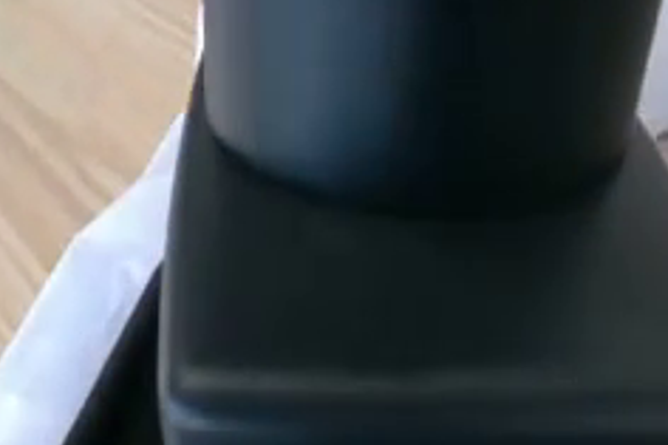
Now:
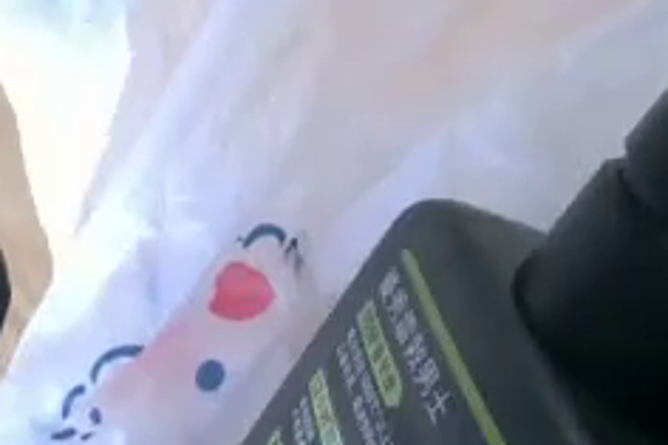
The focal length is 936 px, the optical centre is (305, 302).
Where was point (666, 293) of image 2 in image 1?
moved
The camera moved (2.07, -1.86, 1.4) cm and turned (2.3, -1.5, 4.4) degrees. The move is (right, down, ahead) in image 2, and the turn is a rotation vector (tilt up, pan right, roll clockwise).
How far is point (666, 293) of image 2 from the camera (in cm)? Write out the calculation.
In image 1: it moved, so can't triangulate
Depth: about 8.6 cm
